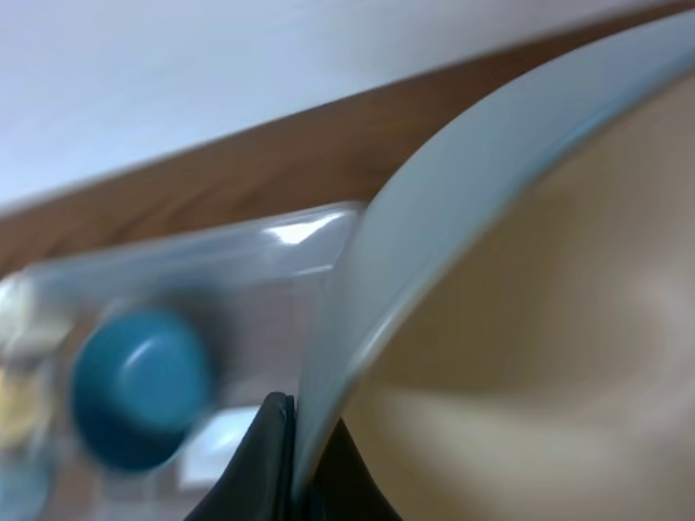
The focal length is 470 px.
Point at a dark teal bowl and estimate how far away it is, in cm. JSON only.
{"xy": [142, 375], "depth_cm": 53.8}
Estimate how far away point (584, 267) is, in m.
0.137
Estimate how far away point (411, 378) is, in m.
0.139
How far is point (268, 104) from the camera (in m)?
0.542
